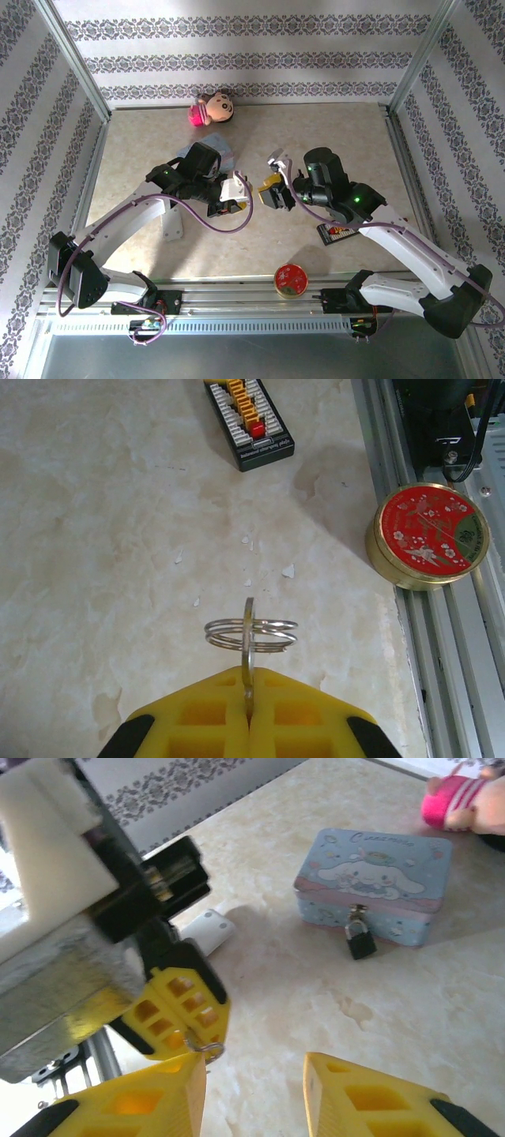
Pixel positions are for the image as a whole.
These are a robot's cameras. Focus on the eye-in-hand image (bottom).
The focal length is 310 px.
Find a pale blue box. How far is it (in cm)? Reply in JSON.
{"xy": [375, 880], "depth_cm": 37.9}
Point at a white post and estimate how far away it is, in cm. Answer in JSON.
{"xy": [207, 930], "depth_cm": 45.6}
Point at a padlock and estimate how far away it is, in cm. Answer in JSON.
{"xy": [361, 941], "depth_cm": 39.4}
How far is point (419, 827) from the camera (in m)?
0.519
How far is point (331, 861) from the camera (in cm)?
41.4
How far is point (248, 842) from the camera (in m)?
0.595
